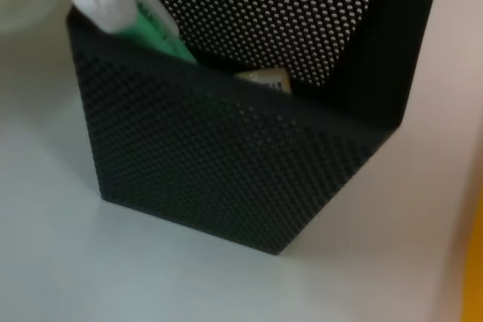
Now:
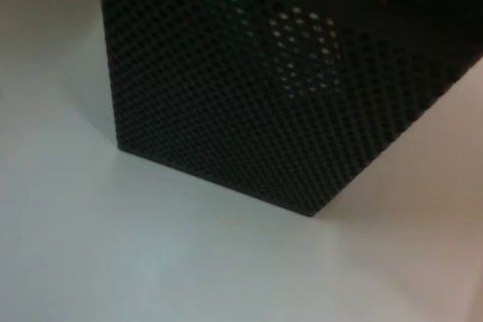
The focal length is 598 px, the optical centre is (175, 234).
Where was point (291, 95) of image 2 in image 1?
[242, 162]
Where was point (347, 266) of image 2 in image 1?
[310, 299]
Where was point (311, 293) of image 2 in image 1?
out of view
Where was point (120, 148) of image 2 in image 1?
[103, 198]
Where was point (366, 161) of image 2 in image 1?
[313, 213]
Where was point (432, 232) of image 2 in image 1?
[386, 266]
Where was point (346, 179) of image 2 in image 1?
[300, 226]
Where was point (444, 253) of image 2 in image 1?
[398, 285]
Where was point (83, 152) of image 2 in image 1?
[71, 201]
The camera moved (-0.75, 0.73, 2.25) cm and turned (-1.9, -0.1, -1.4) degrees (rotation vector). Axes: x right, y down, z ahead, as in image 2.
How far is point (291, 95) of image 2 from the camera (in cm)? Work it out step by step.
In image 1: (242, 162)
Lens distortion: small
With the camera's turn undone = (242, 162) rotated by (1.9, 0.1, 1.4) degrees = (245, 143)
Parallax in y = 143 − 95 = 48 px
Pixels from centre = 143 − 234 = -91 px
Depth = (focal length × move down − pixels from centre × move ahead) ÷ parallax = (598 × 0.73 − (-91) × 2.25) ÷ 48 = (436.54 − (-204.75)) ÷ 48 = 641.29 ÷ 48 = 13.4 cm
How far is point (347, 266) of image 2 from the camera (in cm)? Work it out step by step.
In image 1: (310, 299)
Lens distortion: small
With the camera's turn undone = (310, 299) rotated by (1.9, 0.1, 1.4) degrees = (309, 282)
Parallax in x = 309 − 347 = -38 px
Pixels from centre = 309 − 175 = 134 px
Depth = (focal length × move right − pixels from centre × move ahead) ÷ parallax = (598 × (-0.75) − 134 × 2.25) ÷ (-38) = (-448.5 − 301.5) ÷ (-38) = -750 ÷ (-38) = 19.7 cm
